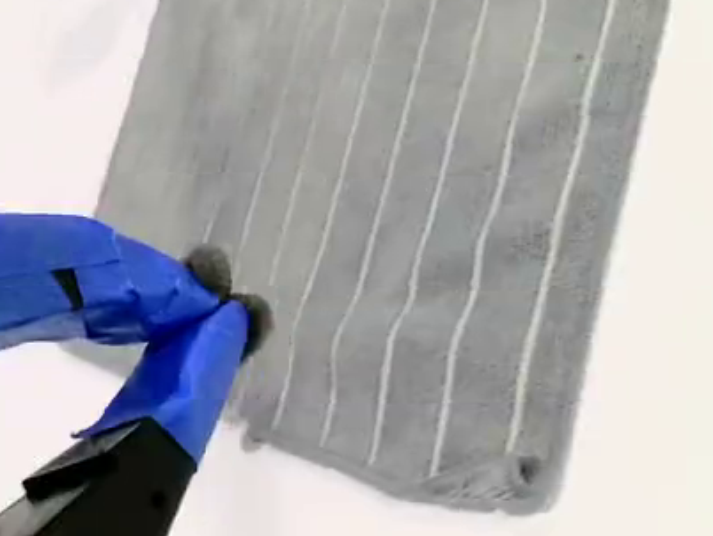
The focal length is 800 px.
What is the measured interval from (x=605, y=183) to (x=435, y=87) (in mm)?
76

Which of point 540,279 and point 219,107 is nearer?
point 540,279

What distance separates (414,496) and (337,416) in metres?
0.038

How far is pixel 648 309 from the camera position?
0.763 feet

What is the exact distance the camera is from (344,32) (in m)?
0.325

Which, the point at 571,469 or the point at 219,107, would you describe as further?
the point at 219,107

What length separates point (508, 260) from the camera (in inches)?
10.08

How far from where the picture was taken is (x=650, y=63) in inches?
9.68

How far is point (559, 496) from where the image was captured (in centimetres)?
23.8

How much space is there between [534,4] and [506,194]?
0.068m

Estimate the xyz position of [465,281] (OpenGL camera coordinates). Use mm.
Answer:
(35, -4, -263)

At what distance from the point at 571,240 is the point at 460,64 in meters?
0.081

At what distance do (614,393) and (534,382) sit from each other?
22mm

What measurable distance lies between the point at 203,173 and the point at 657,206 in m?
0.203

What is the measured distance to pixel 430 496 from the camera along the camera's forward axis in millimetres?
261

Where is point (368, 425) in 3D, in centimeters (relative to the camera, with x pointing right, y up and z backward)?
(0.4, -5.3, -27.6)

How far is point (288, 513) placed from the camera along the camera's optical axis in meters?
0.293

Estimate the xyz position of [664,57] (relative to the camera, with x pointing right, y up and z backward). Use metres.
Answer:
(0.091, 0.063, -0.244)

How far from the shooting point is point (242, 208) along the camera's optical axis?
1.116ft

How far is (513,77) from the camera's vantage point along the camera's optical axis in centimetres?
27.3
